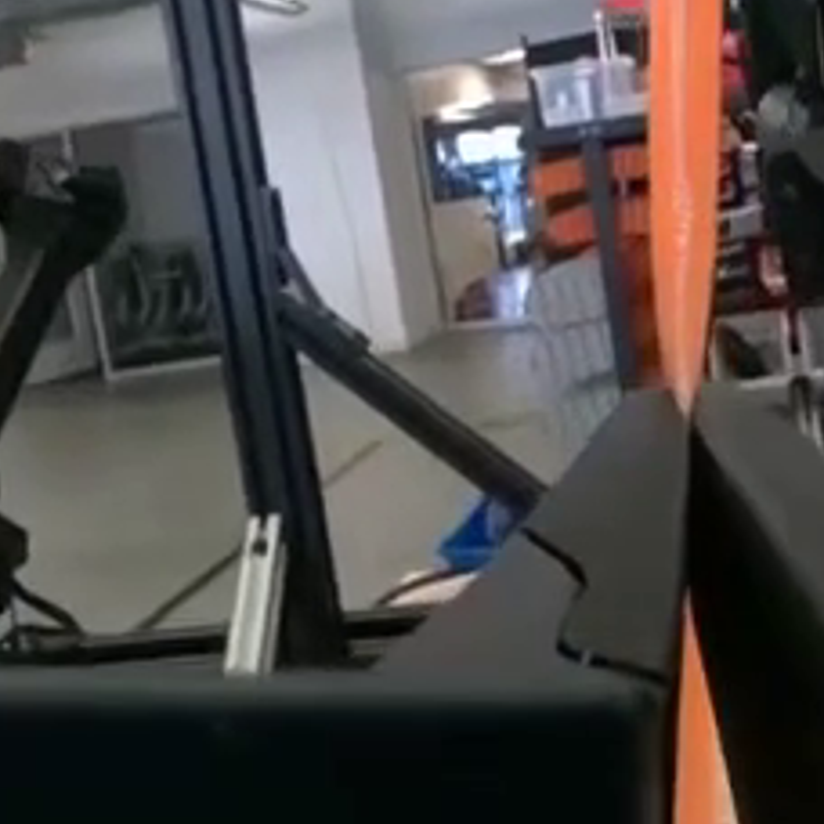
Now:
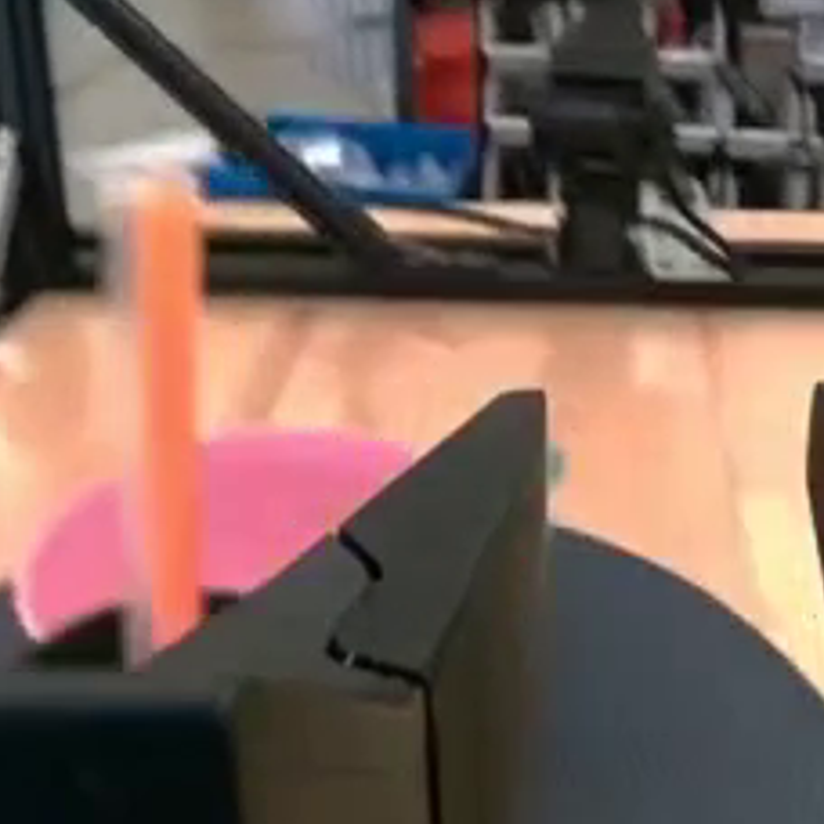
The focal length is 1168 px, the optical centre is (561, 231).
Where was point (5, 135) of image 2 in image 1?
[272, 522]
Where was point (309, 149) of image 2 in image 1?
hidden
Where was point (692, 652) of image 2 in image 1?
out of view
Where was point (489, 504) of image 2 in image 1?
on the gripper
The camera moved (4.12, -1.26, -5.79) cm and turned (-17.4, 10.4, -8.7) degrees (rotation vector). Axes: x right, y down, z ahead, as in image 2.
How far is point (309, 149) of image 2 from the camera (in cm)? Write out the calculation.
In image 1: hidden, so can't triangulate
Depth by eye ~ 264.0 cm
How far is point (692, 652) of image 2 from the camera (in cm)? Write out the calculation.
In image 1: out of view, so can't triangulate
Depth by eye ~ 45.1 cm
